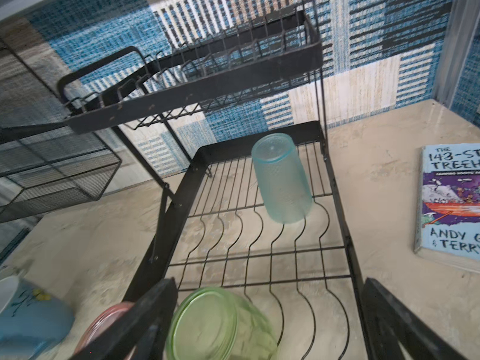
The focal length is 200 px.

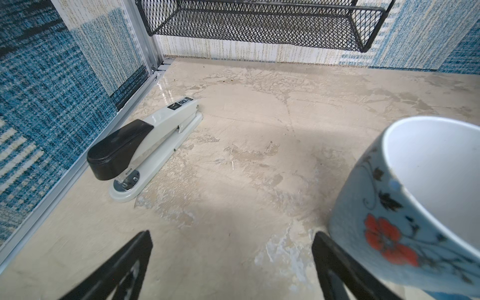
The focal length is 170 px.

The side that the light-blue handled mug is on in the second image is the right.
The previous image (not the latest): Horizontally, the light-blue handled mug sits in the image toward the left.
